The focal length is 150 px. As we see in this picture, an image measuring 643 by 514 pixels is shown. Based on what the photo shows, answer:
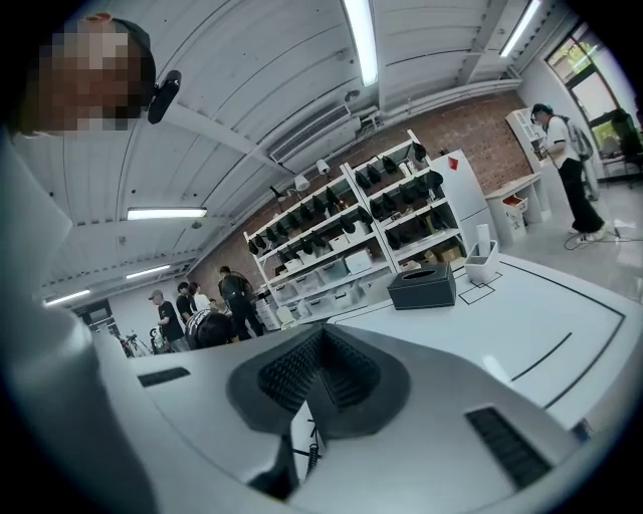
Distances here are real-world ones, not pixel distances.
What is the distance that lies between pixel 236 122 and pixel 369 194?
2071 mm

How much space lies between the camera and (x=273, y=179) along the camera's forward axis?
3.081m

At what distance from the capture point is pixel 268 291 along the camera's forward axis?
11.008ft

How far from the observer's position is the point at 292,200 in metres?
2.840

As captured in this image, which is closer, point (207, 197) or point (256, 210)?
point (207, 197)

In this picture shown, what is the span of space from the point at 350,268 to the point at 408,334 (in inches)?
71.44

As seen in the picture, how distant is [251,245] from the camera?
2669 mm

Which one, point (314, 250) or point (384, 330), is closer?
point (384, 330)

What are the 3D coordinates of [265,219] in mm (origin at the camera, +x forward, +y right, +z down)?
(3338, -1332, -742)

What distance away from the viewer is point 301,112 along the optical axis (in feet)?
5.325

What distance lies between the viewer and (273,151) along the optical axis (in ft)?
6.668

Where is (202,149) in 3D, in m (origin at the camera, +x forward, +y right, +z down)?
(1.484, -1.633, -1.385)

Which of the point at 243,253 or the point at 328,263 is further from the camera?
the point at 243,253

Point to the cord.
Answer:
[313, 457]

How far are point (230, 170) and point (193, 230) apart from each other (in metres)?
2.110

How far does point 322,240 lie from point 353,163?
162.0cm

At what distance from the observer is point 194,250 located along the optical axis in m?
4.074

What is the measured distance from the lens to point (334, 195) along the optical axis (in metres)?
1.982
